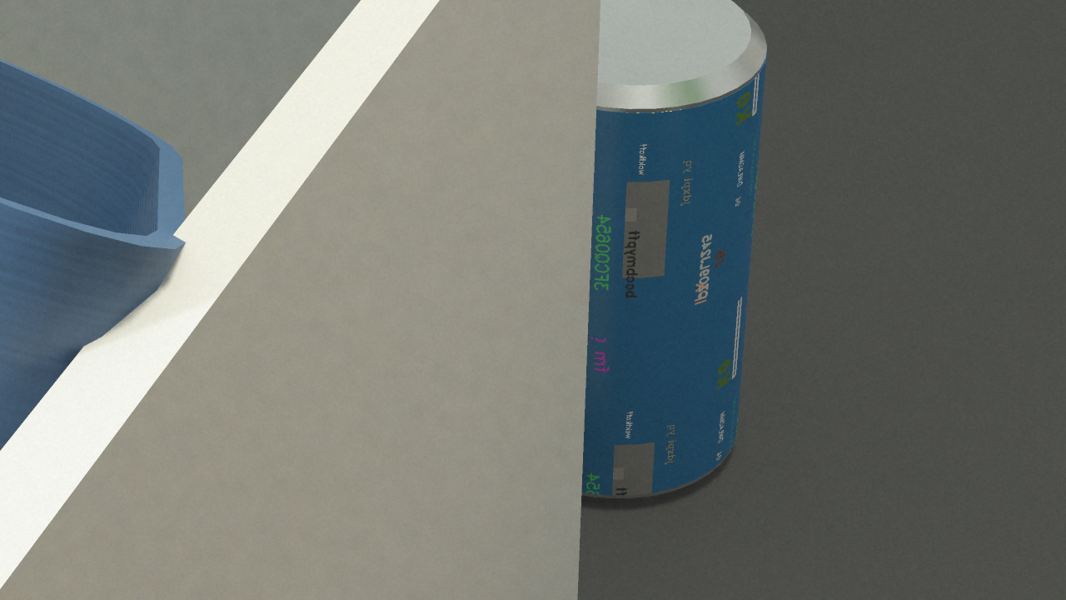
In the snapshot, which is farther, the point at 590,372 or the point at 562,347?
the point at 590,372

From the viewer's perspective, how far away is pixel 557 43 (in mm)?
515

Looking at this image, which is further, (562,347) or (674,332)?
(674,332)

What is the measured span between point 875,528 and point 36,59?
24.4 cm

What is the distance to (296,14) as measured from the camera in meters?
0.552

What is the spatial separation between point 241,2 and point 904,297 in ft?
0.897

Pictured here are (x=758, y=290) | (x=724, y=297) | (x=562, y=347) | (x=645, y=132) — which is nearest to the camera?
(x=562, y=347)

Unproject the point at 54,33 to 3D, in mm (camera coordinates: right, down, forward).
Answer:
(-104, -58, 574)

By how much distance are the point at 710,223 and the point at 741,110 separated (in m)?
0.029

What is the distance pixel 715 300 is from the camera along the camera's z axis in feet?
2.137

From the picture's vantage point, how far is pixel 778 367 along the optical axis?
28.78 inches

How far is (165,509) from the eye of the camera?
35.6 cm

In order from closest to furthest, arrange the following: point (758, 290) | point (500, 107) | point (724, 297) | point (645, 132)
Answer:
point (500, 107), point (645, 132), point (724, 297), point (758, 290)

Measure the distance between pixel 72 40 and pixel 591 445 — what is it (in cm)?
17.4

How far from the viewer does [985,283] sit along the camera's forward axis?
0.768 m

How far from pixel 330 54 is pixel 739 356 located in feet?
0.912

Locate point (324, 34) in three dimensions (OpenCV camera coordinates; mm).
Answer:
(-44, -55, 552)

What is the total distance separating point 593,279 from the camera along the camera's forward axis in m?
0.638

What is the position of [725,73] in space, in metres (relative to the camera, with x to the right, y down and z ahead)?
(0.045, -0.053, 0.619)

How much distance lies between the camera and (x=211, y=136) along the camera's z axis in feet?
1.888

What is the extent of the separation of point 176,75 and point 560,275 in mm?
95

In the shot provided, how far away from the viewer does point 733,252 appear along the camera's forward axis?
649 mm

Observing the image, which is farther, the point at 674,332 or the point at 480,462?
the point at 674,332
